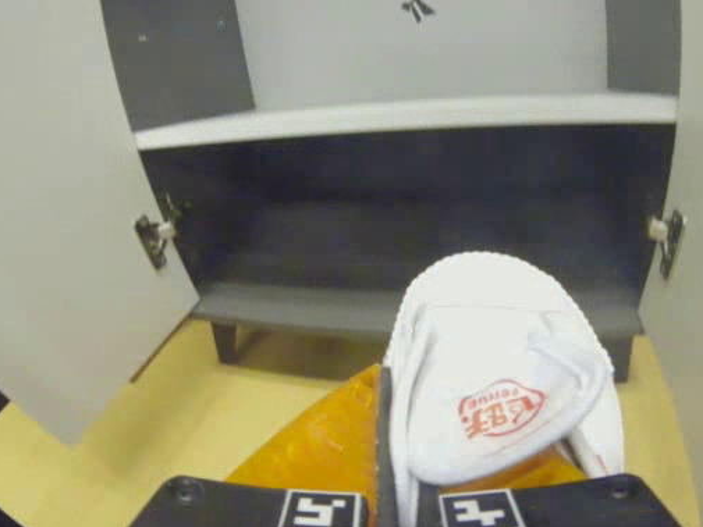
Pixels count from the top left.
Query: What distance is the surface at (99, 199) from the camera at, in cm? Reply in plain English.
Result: Looking through the camera, the surface at (99, 199) is about 34.7 cm away.
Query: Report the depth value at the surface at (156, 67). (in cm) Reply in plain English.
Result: The surface at (156, 67) sits 39.3 cm from the camera.
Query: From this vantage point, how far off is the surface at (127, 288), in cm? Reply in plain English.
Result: The camera is separated from the surface at (127, 288) by 38.6 cm.
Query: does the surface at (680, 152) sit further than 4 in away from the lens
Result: Yep
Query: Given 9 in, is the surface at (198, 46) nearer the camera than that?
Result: Nope
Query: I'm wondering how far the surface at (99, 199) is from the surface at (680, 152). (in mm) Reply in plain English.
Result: A string stretched from the surface at (680, 152) to the surface at (99, 199) would measure 470 mm.
